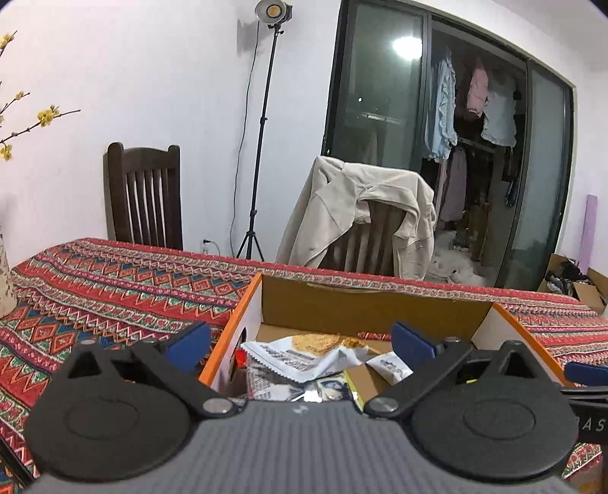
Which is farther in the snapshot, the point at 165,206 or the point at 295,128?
the point at 295,128

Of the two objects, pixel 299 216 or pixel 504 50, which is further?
pixel 504 50

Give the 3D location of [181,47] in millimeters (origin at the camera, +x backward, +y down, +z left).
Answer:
(-785, -765, 449)

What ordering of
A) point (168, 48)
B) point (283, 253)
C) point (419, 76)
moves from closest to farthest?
point (168, 48) → point (283, 253) → point (419, 76)

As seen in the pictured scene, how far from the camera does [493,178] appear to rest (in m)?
3.20

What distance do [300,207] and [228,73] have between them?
0.88 m

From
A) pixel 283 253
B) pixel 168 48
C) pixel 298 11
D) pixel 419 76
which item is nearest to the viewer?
pixel 168 48

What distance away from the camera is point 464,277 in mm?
2504

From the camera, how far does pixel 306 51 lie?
57.93 inches

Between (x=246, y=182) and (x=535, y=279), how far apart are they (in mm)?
2698

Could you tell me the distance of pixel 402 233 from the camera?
3.418ft

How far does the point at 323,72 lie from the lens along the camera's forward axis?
155.5cm

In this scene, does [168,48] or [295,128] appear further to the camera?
[295,128]

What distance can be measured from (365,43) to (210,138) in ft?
4.31

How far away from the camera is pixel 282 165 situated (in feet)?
5.48

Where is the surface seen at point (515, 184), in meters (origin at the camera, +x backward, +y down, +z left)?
(-2.627, -0.819, -2.576)

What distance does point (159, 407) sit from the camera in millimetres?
52

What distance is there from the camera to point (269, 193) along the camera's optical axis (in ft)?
5.58

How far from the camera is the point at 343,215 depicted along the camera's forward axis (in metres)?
1.04

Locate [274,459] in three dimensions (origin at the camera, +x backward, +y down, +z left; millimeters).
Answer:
(-43, 39, 5)

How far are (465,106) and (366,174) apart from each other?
6.354 ft

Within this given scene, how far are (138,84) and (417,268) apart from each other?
1201mm

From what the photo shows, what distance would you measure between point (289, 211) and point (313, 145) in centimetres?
44.5
